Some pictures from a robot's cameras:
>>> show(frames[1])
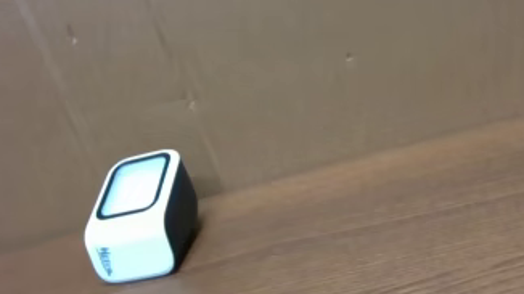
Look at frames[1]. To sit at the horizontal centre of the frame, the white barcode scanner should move right.
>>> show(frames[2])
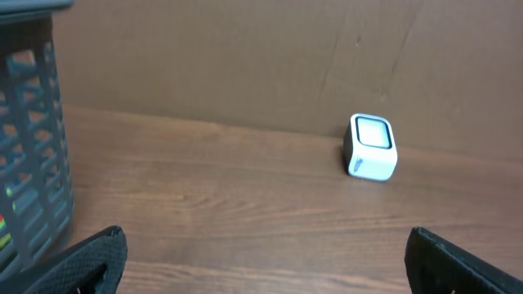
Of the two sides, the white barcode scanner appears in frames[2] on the right.
